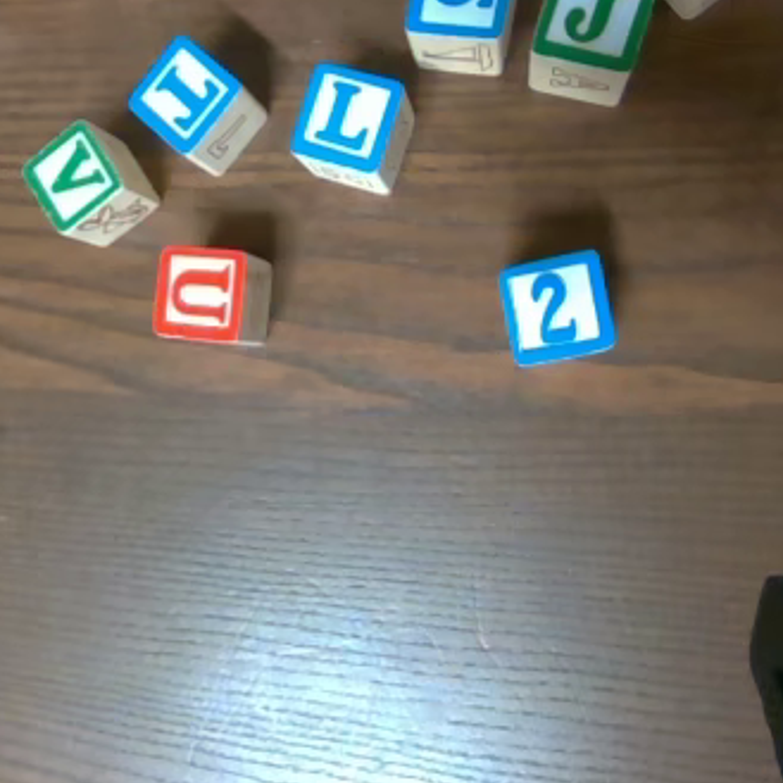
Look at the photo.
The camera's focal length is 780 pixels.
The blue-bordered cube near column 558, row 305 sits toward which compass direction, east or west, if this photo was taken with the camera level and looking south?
west
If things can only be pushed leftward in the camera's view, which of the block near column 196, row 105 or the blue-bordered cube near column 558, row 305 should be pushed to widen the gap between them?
the block
